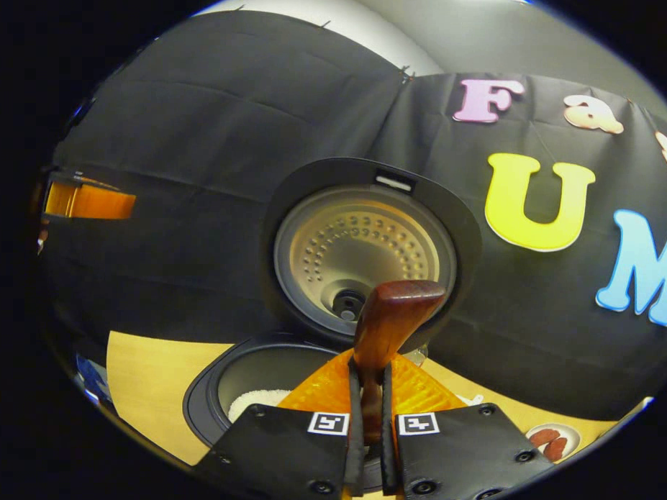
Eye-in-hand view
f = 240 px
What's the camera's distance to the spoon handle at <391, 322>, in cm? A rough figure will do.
It's roughly 8 cm from the lens.
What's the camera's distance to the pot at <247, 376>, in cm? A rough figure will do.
It's roughly 19 cm from the lens.
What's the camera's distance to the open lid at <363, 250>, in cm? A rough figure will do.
It's roughly 22 cm from the lens.
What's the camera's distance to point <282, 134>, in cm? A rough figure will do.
It's roughly 83 cm from the lens.
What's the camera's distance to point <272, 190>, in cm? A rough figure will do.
It's roughly 85 cm from the lens.
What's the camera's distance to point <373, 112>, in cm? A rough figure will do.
It's roughly 100 cm from the lens.
